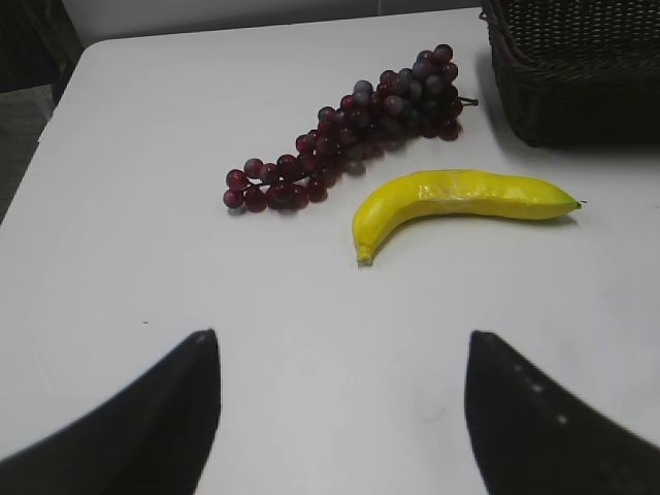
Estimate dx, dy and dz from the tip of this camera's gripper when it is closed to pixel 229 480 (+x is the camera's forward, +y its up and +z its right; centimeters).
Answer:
(18.2, -11.2, -6.2)

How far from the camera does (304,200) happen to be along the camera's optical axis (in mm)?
435

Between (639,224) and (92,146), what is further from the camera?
(92,146)

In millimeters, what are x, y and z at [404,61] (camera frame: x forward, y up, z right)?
(559, 186, 82)

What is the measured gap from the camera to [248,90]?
0.547 meters

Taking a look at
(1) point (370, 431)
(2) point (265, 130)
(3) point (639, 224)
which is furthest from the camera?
(2) point (265, 130)

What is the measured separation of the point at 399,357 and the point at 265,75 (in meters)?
0.357

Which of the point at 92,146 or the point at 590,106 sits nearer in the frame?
the point at 590,106

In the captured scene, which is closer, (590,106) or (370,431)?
(370,431)

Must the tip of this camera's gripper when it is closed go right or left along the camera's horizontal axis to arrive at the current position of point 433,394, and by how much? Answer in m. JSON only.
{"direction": "right", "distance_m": 0.063}

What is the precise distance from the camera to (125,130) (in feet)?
1.703

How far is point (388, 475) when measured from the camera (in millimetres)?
297

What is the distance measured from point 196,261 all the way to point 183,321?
0.054 m

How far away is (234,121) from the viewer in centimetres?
51.5

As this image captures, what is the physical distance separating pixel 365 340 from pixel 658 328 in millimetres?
195

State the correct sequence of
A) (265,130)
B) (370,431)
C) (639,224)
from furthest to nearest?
(265,130) → (639,224) → (370,431)

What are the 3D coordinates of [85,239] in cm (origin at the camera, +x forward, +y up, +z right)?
(42.9, -0.8, -20.6)

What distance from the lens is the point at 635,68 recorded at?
375 mm

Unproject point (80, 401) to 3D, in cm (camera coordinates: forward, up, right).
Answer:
(34.0, -11.3, -16.5)

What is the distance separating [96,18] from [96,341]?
0.447 metres

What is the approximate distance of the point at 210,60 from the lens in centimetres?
59.0

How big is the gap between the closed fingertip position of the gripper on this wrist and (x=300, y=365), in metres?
0.231

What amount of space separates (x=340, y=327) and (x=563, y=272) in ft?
0.553

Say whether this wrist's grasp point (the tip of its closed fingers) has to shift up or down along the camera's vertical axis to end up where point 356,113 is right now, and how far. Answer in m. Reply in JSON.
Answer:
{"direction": "up", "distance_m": 0.135}

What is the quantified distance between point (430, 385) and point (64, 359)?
0.832 feet

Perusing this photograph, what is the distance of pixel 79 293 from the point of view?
1.294ft

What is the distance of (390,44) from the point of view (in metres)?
0.578
